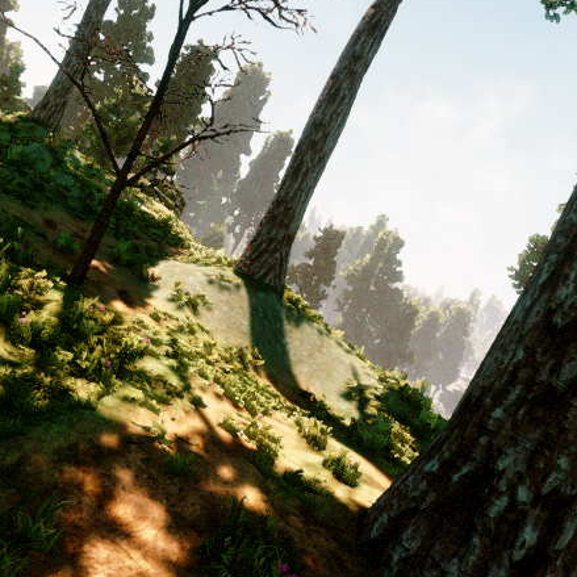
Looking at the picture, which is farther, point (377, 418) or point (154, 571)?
point (377, 418)

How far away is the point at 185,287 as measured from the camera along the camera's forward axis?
7.68 m

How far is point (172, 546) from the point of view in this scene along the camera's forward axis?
290cm

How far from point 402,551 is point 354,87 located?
27.7 feet

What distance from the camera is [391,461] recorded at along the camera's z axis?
19.3ft

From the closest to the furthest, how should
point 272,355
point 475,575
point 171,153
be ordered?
point 475,575 < point 171,153 < point 272,355

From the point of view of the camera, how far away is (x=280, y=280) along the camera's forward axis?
8680 mm

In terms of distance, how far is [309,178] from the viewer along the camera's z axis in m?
8.79

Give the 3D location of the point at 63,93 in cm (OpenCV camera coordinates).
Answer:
(-865, -748, 1487)

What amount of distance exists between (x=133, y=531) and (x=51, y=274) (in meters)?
3.91

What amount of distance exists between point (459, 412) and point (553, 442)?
682mm

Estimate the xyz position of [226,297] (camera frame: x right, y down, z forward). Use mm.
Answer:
(-1202, 160, 7895)

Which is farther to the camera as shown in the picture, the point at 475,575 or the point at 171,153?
the point at 171,153

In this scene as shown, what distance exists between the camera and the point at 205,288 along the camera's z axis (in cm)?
782

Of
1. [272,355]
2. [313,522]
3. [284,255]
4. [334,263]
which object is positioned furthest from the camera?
[334,263]

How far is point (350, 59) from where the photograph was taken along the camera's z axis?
29.5ft

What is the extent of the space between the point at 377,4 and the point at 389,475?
922 cm

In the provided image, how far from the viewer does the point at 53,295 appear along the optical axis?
520 centimetres

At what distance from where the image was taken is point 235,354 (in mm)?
6897

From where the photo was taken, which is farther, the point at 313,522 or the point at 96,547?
the point at 313,522

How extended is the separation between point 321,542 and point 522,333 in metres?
2.29

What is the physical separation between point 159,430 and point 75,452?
2.80ft

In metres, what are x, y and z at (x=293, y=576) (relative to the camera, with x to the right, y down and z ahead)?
(0.01, 1.74, 2.69)
